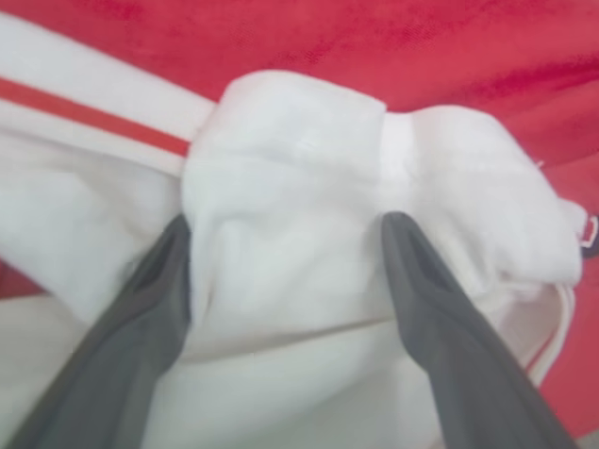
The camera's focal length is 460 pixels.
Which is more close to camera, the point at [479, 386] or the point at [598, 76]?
point at [479, 386]
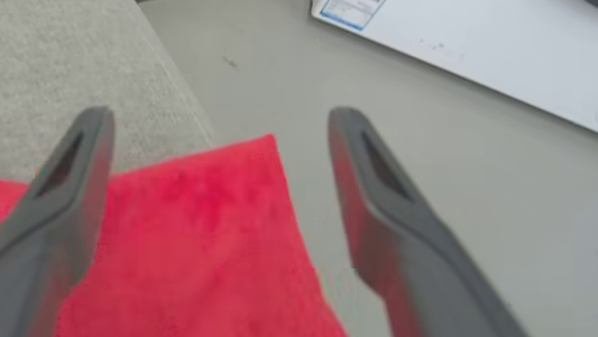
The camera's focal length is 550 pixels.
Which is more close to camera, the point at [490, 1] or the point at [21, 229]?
point at [21, 229]
